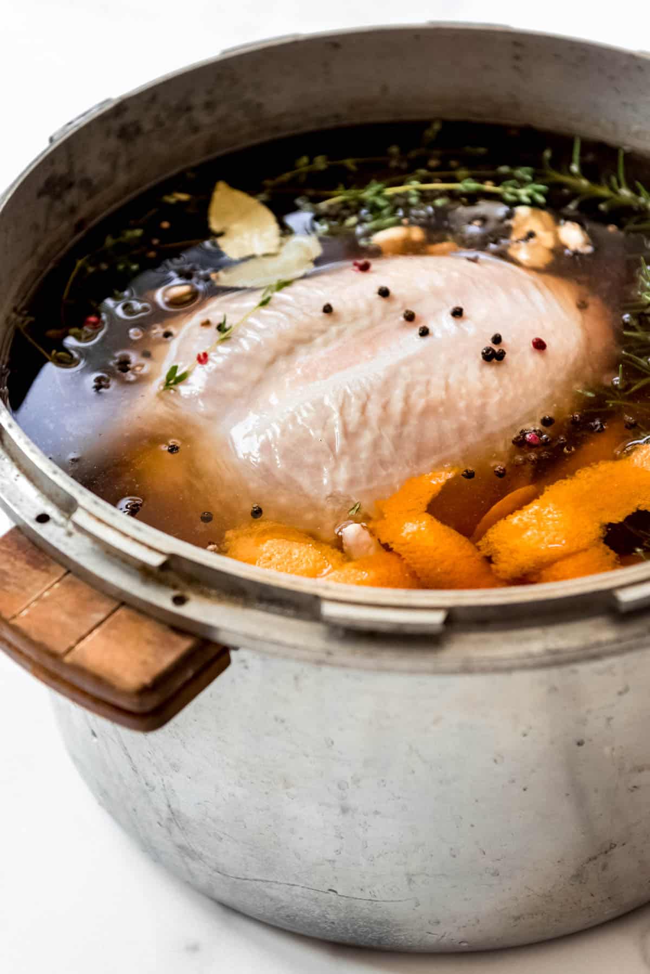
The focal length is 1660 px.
Q: What's the camera depth reading for the orange peel strip near (430,538)?
A: 0.670 m.
